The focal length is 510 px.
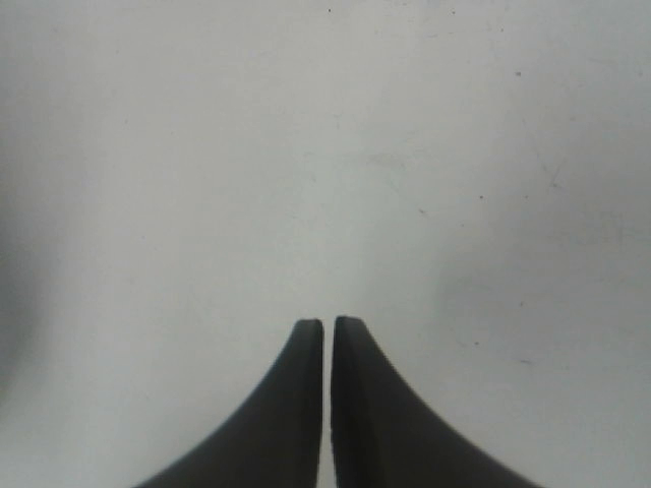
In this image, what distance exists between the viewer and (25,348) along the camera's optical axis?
28.2cm

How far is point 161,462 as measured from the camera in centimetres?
26.2

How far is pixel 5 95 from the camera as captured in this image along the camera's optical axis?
294 mm

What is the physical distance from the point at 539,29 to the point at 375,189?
10.5cm

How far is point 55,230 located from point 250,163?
0.12m

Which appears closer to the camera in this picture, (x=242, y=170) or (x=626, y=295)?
(x=626, y=295)

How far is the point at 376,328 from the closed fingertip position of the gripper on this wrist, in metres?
0.13

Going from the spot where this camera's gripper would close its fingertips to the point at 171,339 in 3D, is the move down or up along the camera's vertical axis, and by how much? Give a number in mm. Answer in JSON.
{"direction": "down", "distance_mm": 28}

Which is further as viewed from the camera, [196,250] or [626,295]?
[196,250]

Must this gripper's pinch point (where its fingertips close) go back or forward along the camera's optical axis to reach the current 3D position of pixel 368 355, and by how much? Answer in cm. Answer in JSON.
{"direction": "back", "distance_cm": 2.3}

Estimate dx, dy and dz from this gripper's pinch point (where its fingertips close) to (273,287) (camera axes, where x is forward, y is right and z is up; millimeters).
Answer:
(136, -27, 0)

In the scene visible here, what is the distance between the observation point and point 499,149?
0.781 feet

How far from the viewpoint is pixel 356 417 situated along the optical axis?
0.262 feet

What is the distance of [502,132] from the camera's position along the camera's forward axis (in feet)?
0.78

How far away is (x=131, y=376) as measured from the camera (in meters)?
0.27

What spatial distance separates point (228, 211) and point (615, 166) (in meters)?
0.18

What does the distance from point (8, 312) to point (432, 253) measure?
23.4 centimetres

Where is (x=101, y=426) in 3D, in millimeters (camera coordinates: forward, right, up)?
(270, -118, -107)

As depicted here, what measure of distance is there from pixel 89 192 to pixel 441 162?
18.9cm

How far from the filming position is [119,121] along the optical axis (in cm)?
27.9

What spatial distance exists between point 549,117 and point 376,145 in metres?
0.08

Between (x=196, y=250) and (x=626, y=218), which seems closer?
(x=626, y=218)

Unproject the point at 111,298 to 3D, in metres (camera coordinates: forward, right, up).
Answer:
(0.273, -0.115, -0.040)

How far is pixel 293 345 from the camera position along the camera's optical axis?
0.10m

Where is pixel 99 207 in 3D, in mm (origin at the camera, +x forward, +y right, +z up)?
(278, -123, 9)
